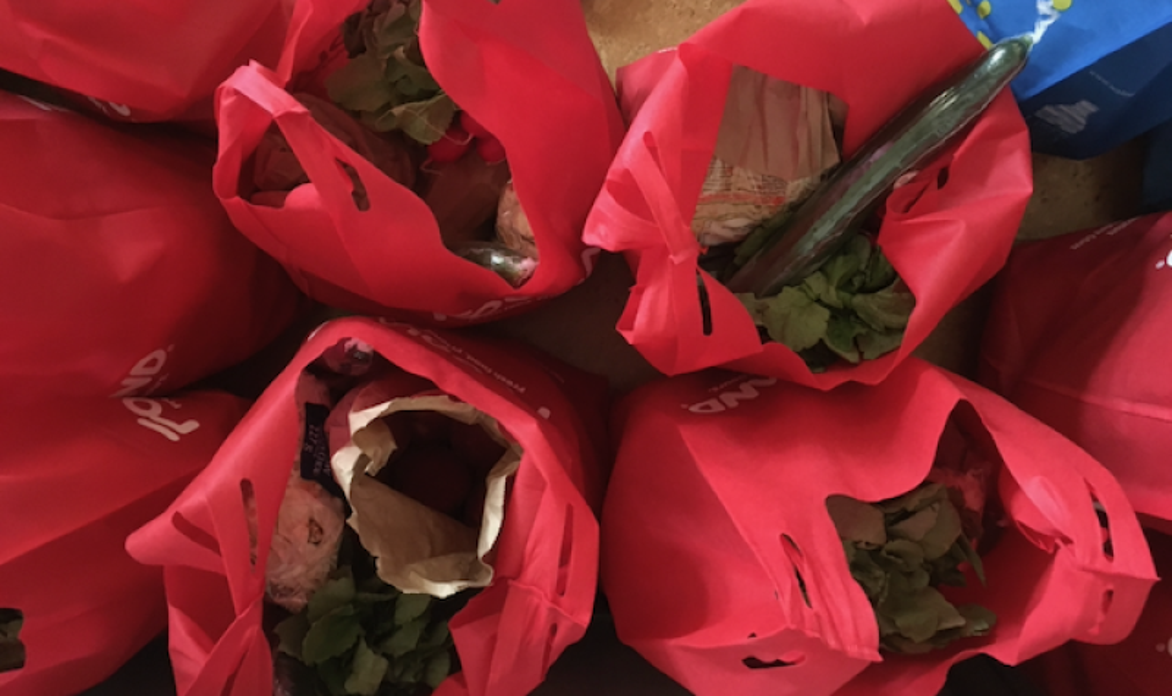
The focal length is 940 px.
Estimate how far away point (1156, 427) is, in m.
0.765
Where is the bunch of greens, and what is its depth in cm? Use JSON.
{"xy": [838, 308], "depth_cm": 78.9}
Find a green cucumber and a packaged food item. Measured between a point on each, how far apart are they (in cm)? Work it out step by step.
Green cucumber: at (878, 170), depth ~ 74.2 cm
Packaged food item: at (763, 156), depth ~ 78.2 cm
Difference across the image ~ 8.5 cm
Depth difference = 78.2 - 74.2 = 4.0 cm
Distance = sqrt(difference across the image**2 + depth difference**2) = sqrt(8.5**2 + 4.0**2) = 9.4 cm
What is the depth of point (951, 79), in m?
0.729
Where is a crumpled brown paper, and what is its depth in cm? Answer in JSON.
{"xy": [410, 522], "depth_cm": 76.1}
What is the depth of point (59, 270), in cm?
69.3
